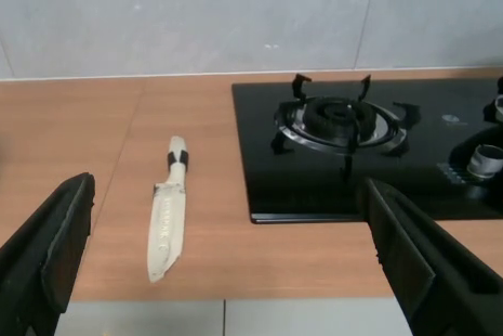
1. camera to the handle at column 177, row 156 distance pls
(Unit: mm) Just the number.
503
2. To pick up the knife at column 166, row 234, how wide is it across in mm? Just the number.
38
3. Which sits in front relative to the camera, the black gas hob at column 435, row 136 or the knife at column 166, row 234?
knife
